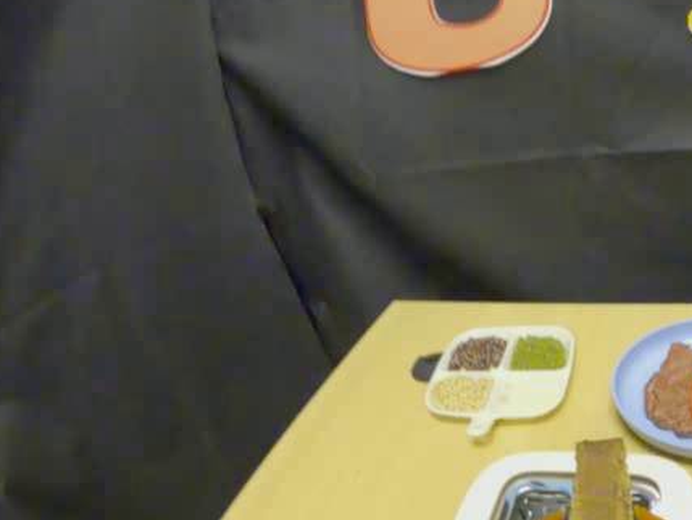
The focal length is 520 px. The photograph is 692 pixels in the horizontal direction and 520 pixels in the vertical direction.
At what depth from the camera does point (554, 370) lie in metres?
0.490

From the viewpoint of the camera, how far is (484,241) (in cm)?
74.4

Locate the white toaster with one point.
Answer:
(544, 496)

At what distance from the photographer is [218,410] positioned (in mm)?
877

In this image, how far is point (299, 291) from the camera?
3.170 ft

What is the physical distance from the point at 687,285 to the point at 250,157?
74.0cm

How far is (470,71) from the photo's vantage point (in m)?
0.663

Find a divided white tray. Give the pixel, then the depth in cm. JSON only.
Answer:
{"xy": [504, 375], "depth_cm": 51.6}

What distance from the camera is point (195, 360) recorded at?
0.849 m

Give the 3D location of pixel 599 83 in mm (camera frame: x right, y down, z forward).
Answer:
(300, -269, 577)

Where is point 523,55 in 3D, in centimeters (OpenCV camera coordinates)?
(20.6, -31.3, 61.6)

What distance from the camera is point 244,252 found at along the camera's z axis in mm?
896

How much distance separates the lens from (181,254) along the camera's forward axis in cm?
82.3

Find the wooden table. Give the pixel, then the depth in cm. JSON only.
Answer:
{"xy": [350, 504], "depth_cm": 44.4}

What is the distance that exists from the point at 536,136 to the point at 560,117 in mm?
45

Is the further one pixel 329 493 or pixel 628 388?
pixel 329 493

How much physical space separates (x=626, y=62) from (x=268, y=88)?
0.540m

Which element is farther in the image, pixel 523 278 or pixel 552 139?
pixel 523 278

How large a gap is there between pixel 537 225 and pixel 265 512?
0.555m

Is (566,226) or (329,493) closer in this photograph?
(329,493)
